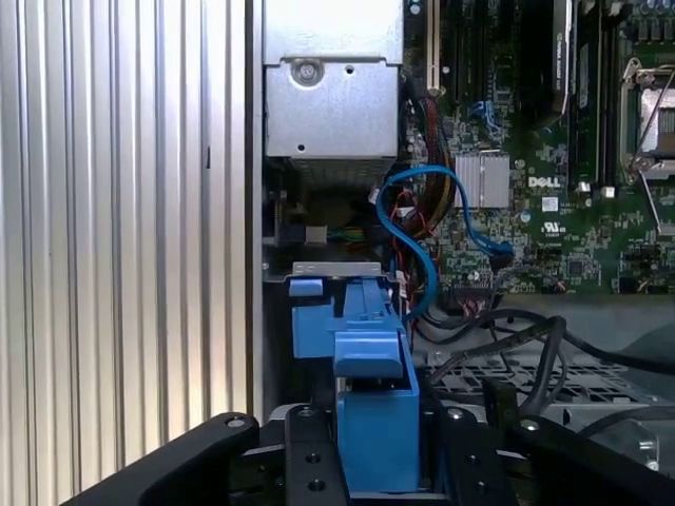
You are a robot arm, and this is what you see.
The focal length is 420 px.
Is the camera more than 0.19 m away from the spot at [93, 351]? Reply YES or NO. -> YES
